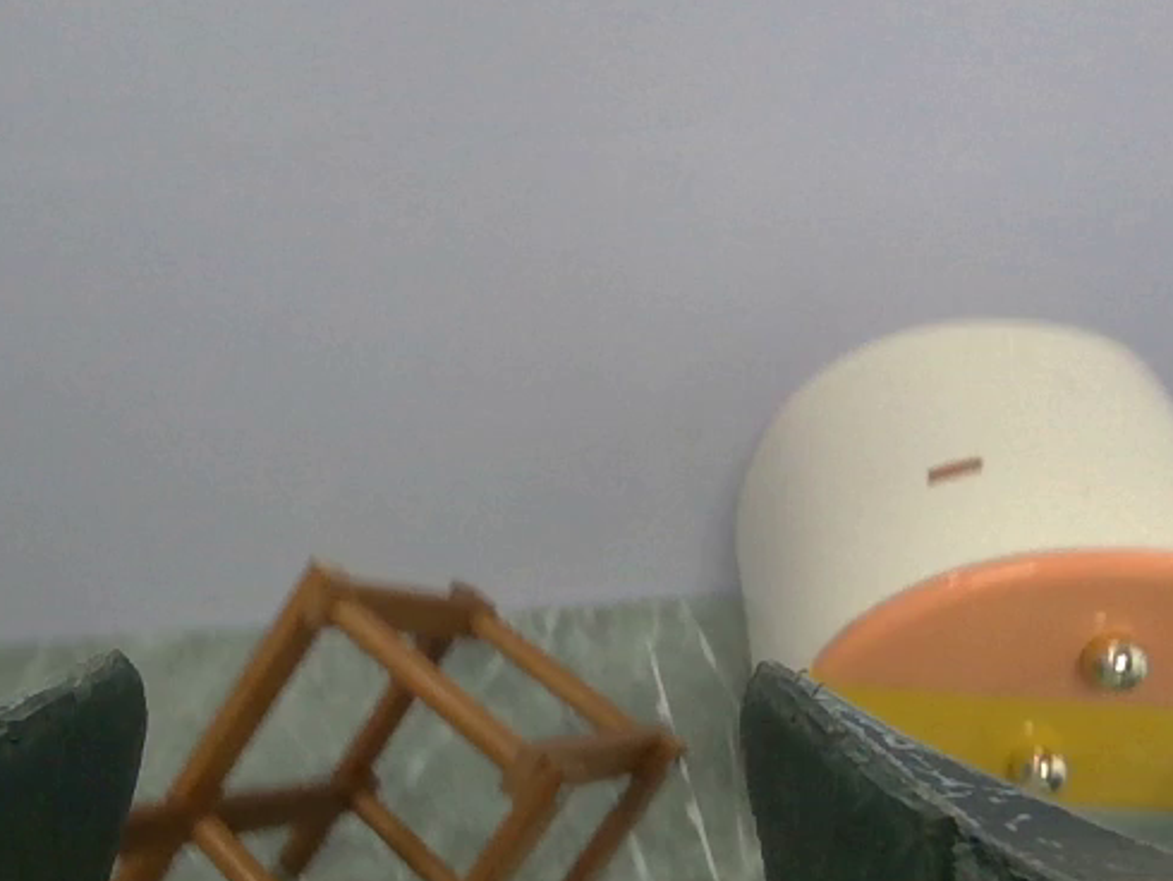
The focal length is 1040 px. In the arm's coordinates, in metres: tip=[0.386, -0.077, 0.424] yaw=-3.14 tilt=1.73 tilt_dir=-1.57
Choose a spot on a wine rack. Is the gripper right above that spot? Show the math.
Wine rack: pixel (582, 750)
Where the gripper would land: below the image
Error right in the image: about 0.045 m
Error up in the image: about 0.122 m
Image right, in the arm's axes = (cos(yaw), sin(yaw)) = (cos(-3.14), sin(-3.14)) = (-1.000, -0.002)
Image up, in the arm's axes = (-sin(yaw), cos(yaw)) = (0.002, -1.000)
Move = error right * image right + error up * image up = 0.045 * (-1.000, -0.002) + 0.122 * (0.002, -1.000) = (-0.045, -0.122) m
New position = tip + move = (0.386, -0.077) + (-0.045, -0.122) = (0.341, -0.199) m
Length of the move = sqrt((-0.045)^2 + (-0.122)^2) = 0.130 m
Lined up (within 0.02 m)? 0.130 >= 0.02, so no
